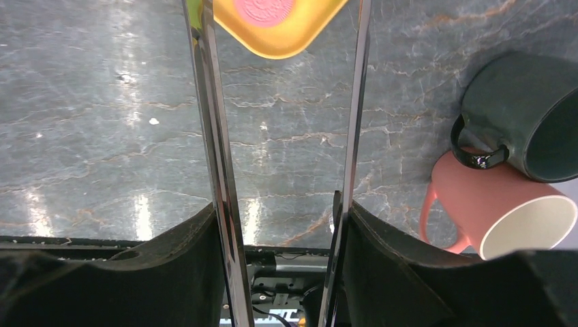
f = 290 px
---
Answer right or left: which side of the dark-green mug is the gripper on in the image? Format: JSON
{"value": "left"}
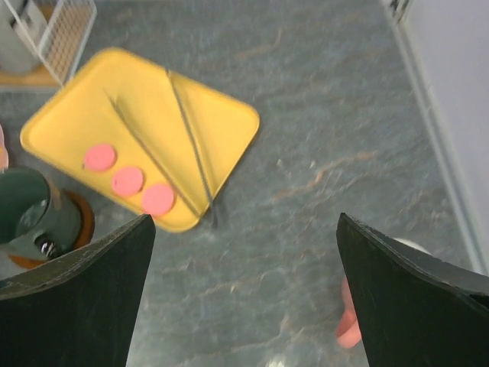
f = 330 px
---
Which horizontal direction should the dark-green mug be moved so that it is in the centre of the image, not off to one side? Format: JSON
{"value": "right"}
